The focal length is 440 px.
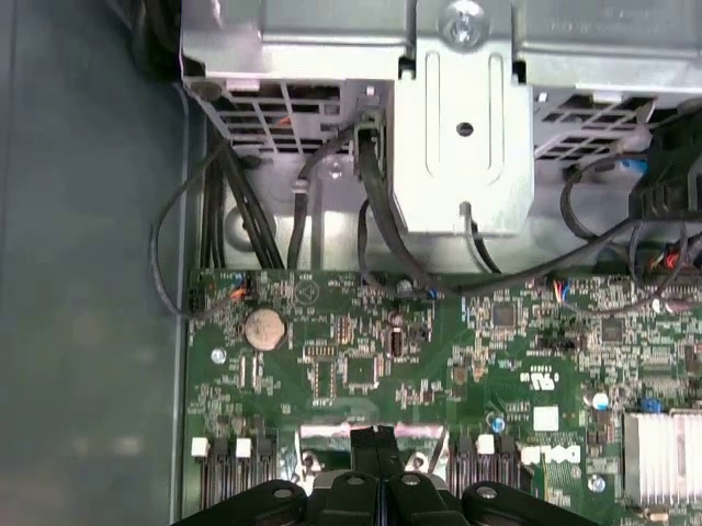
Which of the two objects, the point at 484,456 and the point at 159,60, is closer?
the point at 159,60

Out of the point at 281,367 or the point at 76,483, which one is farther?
the point at 281,367

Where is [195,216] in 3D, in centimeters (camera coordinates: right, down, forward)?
(-8.3, -2.8, 23.5)

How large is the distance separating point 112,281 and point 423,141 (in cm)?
12.0

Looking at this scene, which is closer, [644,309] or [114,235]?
[114,235]

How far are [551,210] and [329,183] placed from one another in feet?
0.411

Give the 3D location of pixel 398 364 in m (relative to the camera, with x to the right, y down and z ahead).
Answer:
(0.026, 0.050, 0.223)

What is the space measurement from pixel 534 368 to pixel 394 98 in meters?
0.157

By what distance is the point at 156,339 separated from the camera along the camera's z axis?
0.629ft

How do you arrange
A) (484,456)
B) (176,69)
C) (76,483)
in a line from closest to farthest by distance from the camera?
1. (76,483)
2. (176,69)
3. (484,456)

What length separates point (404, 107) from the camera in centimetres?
14.7

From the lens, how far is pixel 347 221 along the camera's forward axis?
0.789 feet

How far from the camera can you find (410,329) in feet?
0.733

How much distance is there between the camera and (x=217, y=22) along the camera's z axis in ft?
0.480

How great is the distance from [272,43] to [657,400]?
24.8cm

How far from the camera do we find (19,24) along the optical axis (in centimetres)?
11.1

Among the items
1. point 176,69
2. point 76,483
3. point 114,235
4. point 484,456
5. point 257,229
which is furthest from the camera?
point 257,229

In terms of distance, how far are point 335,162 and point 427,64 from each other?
97 mm

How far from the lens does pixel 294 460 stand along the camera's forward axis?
0.215 m

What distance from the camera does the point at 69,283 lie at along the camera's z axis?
13.0 centimetres

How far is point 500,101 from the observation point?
14.8cm

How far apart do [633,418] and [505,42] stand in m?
0.191

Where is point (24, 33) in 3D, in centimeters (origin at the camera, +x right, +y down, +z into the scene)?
(-8.4, -6.1, 11.2)
